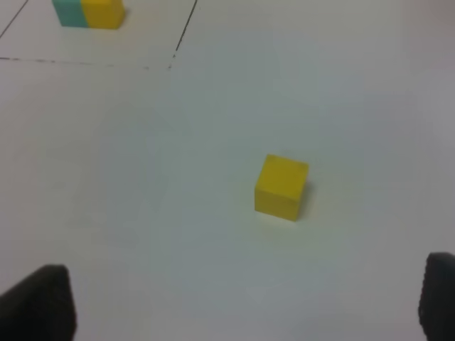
Find the distance between the yellow cube and the camera.
Options: 37.4 centimeters | 22.3 centimeters
=> 37.4 centimeters
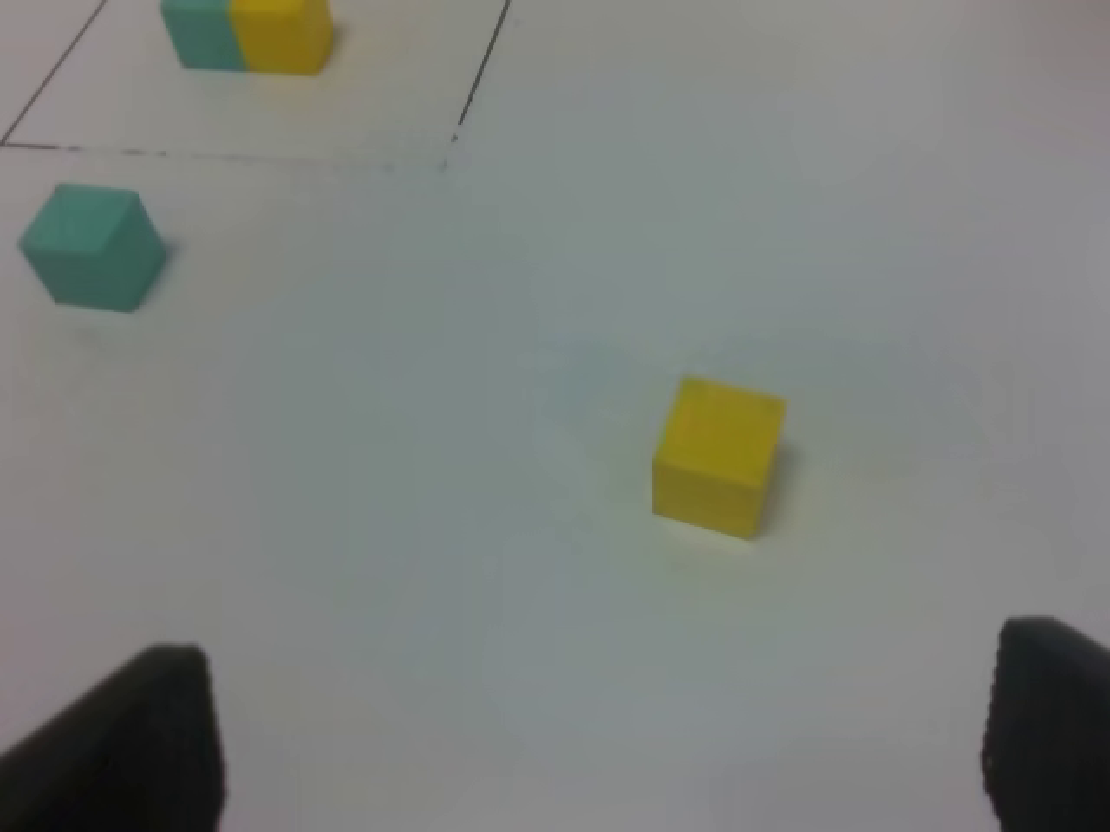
Find the distance between the teal cube at pixel (92, 245) and the camera.
Options: 45.5 centimeters | 94.6 centimeters | 21.8 centimeters
=> 45.5 centimeters
